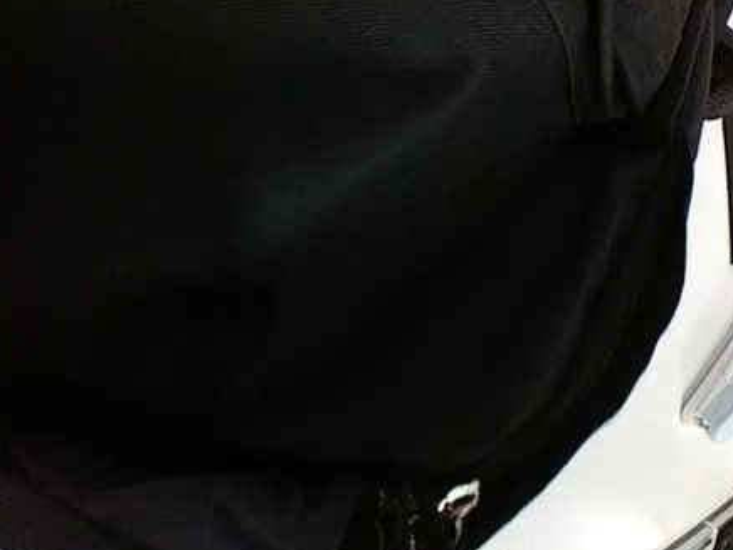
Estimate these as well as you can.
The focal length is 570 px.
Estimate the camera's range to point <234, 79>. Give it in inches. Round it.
It's 5in away.
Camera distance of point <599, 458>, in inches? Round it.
Roughly 13in from the viewpoint.
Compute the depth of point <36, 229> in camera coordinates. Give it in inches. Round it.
About 4in from the camera.
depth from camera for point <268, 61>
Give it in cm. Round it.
12cm, roughly.
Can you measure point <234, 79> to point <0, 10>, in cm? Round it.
approx 5cm
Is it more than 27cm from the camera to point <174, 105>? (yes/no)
no
